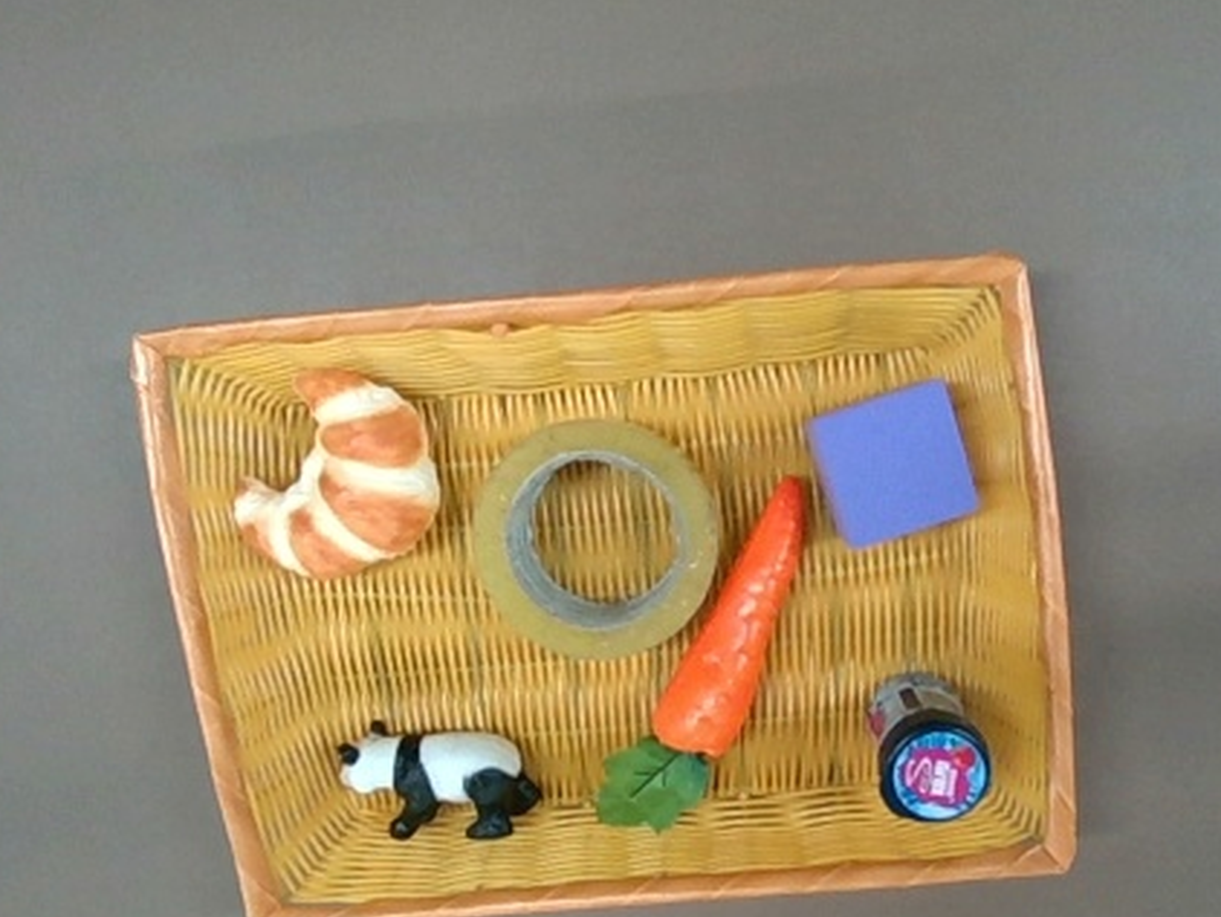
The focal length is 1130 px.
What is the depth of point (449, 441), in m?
0.554
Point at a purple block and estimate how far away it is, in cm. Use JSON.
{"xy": [889, 449], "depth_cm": 49.0}
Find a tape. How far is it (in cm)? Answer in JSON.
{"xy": [559, 620], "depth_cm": 51.7}
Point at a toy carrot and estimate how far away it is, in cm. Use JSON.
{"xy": [658, 779], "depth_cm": 54.4}
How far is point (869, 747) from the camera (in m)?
0.572
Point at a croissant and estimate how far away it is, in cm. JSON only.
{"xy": [360, 504], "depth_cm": 50.6}
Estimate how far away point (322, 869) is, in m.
0.551
